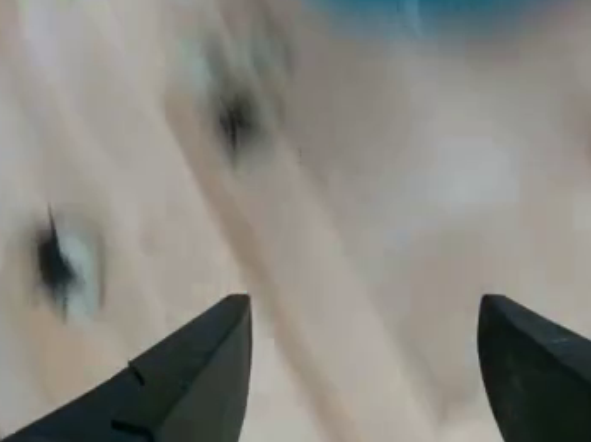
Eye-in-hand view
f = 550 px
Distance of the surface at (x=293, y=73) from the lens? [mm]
Around 193 mm.
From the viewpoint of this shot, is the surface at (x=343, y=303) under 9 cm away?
No.
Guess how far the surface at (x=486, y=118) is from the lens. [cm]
Around 16.3 cm.
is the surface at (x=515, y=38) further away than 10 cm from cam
Yes.
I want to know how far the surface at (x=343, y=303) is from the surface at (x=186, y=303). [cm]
Around 6.9 cm.
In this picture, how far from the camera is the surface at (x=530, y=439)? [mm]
Around 84 mm.
